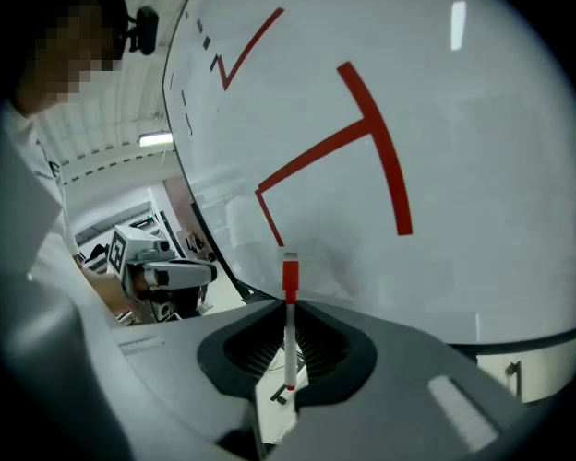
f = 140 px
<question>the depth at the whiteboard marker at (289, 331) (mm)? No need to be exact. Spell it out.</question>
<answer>one hundred one millimetres</answer>
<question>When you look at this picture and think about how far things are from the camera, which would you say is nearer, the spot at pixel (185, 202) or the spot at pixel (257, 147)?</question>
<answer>the spot at pixel (257, 147)</answer>
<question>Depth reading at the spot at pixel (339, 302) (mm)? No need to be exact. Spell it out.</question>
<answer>one hundred fifty-eight millimetres</answer>
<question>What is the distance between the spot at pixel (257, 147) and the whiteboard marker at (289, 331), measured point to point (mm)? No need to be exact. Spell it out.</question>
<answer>one hundred eighty-one millimetres</answer>
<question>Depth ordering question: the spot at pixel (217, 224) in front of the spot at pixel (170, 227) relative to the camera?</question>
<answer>yes</answer>
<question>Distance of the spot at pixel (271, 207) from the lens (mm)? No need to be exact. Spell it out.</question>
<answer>one hundred sixty-five millimetres</answer>
